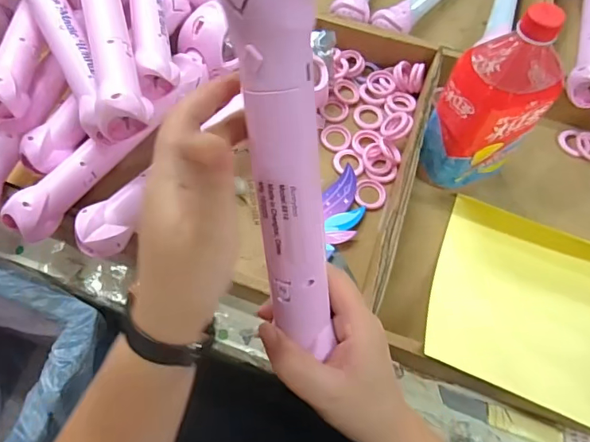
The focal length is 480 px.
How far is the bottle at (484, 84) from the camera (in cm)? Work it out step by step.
Edge pixels: (564, 14), (424, 174)
True size ≈ 21.3 cm
Size in the image = √((564 - 424)² + (174 - 14)²) = 213 px
Depth = focal length · true size / size in the image = 480 · 21.3 / 213 = 48.0 cm
